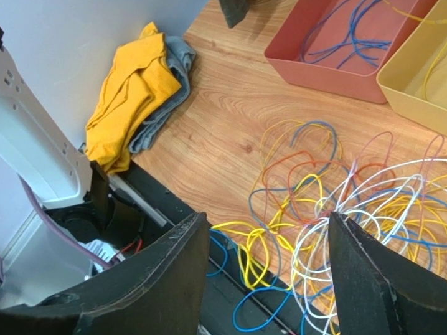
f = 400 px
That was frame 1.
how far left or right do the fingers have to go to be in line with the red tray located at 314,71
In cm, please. Estimate: 5.8cm to the right.
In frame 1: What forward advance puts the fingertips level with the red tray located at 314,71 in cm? Estimated 34.1cm.
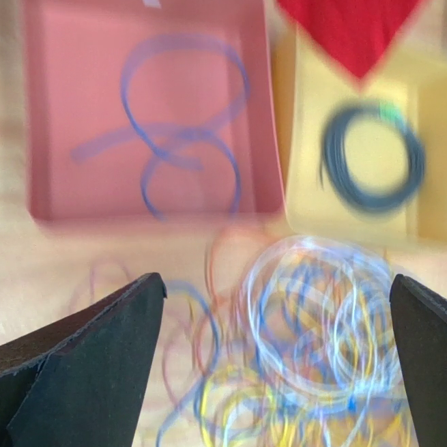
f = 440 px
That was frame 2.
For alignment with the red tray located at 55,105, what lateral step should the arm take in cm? For the red tray located at 55,105: 17.8cm to the left.
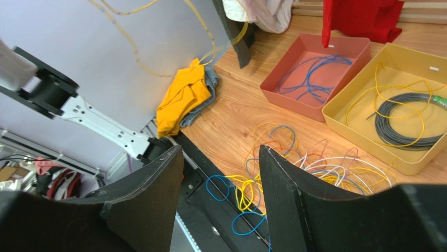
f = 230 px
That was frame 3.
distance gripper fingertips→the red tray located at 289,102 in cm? That's about 42.7cm.
